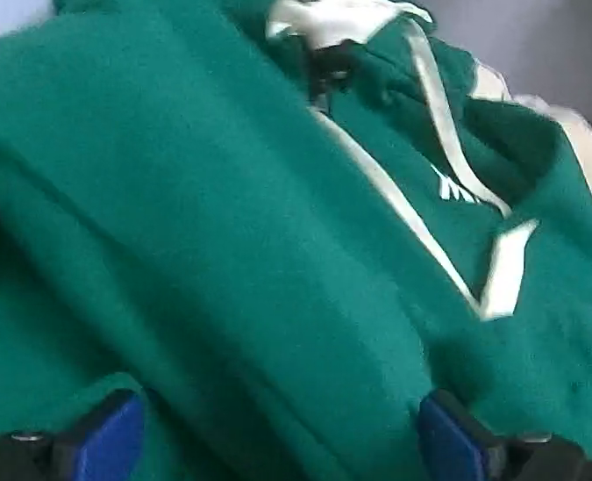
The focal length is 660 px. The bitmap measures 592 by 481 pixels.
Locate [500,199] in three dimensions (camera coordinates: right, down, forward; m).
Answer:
(0.149, -0.030, 0.469)

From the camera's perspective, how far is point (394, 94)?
473mm

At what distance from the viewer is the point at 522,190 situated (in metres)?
0.466

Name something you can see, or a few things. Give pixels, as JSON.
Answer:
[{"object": "green hoodie", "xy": [196, 262]}]

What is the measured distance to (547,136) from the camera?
0.460 metres

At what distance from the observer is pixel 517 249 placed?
426mm

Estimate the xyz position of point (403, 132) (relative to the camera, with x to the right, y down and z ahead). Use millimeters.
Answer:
(78, -78, 470)

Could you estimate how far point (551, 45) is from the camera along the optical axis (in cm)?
223.3

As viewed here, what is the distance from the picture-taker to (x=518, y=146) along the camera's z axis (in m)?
0.481

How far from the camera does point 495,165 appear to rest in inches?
19.03

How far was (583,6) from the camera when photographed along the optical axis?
212.3 cm
